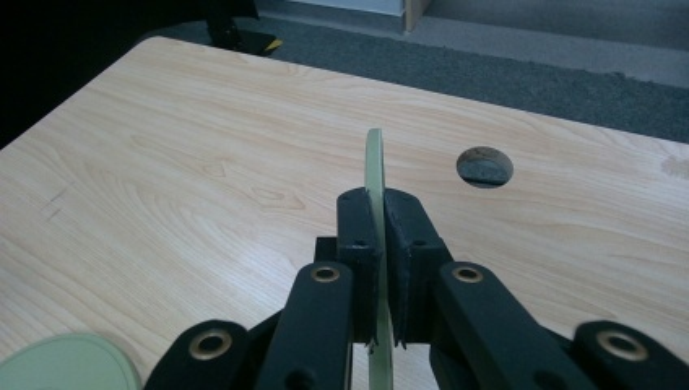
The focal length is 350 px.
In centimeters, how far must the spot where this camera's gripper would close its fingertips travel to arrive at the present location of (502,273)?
19.6

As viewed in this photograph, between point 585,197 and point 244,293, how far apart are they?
11.48 inches

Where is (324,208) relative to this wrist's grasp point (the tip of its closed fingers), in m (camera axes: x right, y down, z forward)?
(-0.027, 0.006, 0.210)

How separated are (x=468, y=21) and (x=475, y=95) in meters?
0.44

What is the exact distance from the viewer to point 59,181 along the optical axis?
396 millimetres

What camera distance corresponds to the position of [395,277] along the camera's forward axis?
0.09 meters

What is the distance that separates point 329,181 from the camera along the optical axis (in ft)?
1.11

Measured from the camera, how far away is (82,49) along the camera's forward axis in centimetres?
106.2

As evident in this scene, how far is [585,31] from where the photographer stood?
1271 mm

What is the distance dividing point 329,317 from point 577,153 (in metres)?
0.34

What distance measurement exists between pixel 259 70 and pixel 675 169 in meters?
0.45

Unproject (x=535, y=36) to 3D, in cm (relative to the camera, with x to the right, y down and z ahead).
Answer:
(71.0, -58.6, 130.0)

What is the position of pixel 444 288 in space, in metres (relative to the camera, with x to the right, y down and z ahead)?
(0.019, 0.018, 0.068)

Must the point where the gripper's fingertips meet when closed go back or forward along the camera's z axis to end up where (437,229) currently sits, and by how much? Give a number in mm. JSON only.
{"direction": "forward", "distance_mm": 181}

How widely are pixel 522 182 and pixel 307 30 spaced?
1.49 meters

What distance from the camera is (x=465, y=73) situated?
1.24 m

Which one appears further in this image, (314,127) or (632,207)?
(314,127)

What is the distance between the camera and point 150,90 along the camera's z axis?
0.47 m

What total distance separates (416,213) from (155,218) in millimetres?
325

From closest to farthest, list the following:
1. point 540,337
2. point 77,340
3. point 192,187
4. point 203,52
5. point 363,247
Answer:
point 540,337 < point 363,247 < point 77,340 < point 192,187 < point 203,52

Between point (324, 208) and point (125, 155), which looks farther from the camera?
point (125, 155)

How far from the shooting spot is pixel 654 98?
1.05m

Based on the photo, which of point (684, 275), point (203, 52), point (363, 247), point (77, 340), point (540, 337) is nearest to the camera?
point (540, 337)

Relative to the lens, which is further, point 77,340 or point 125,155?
point 125,155

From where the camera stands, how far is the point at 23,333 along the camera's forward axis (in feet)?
0.97

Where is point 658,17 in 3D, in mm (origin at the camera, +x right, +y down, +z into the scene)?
(1123, -633, 1255)

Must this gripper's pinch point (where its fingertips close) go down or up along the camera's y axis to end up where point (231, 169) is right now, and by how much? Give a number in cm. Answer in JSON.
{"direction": "up", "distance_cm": 3.2}
